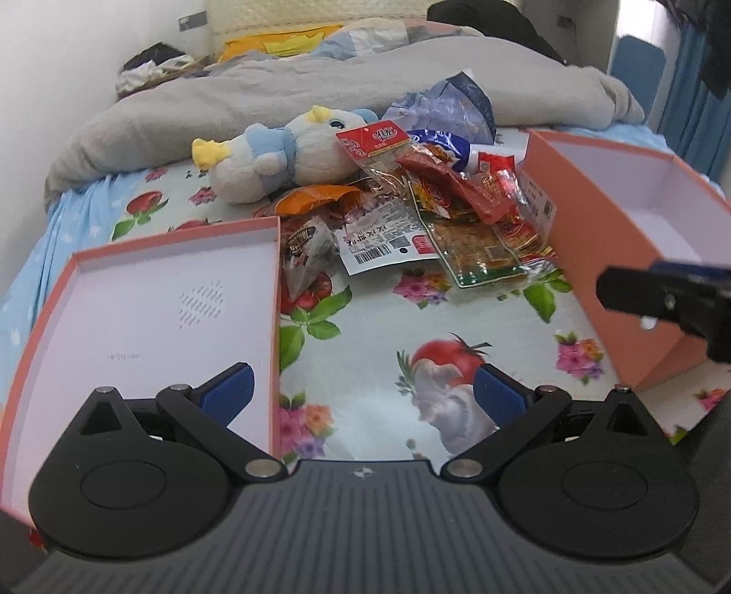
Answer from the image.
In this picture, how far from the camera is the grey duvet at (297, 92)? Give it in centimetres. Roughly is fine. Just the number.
58
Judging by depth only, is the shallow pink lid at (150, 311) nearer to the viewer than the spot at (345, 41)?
yes
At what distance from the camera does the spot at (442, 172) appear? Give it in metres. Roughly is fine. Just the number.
0.37
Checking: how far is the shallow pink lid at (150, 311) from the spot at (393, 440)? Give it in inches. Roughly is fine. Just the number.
11
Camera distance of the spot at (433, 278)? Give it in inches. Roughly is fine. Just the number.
14
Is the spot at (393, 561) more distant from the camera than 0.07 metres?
no
